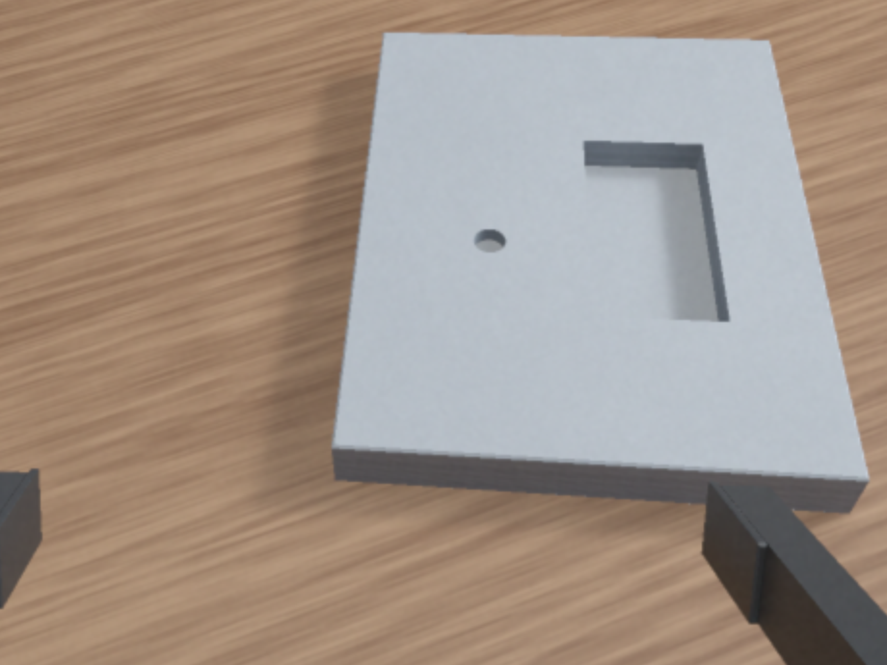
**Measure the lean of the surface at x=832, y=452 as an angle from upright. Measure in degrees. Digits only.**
90

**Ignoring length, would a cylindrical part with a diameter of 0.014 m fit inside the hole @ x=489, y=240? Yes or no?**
No.

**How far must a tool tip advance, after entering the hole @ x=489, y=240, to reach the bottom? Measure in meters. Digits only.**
0.004

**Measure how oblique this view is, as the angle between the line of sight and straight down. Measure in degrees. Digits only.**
38

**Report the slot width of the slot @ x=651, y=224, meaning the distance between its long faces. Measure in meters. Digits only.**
0.026

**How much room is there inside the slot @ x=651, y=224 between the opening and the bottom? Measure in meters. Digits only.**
0.008

